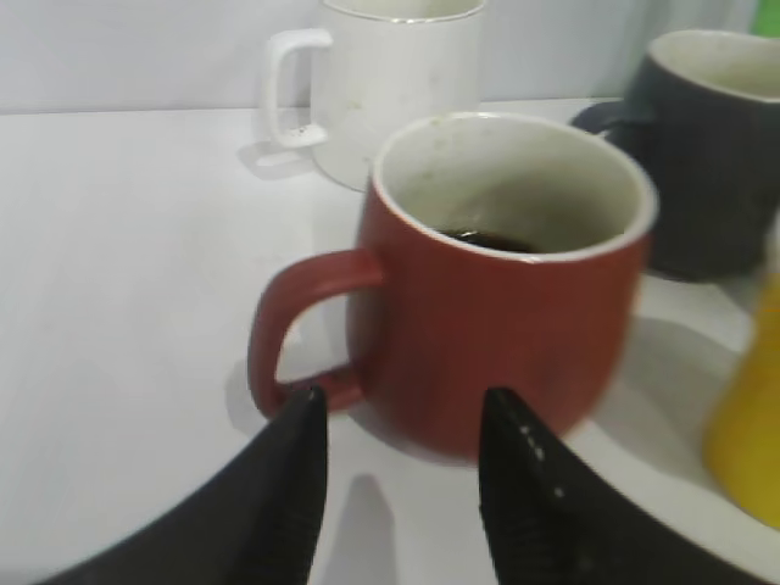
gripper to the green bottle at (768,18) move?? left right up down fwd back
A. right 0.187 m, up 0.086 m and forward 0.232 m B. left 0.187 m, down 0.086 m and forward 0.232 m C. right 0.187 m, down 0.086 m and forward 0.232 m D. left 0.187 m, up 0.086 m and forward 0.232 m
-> A
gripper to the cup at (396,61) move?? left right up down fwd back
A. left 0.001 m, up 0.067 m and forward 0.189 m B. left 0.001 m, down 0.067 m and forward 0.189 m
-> A
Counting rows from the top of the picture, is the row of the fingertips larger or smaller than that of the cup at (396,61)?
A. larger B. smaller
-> A
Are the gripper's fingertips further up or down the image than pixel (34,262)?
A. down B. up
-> A
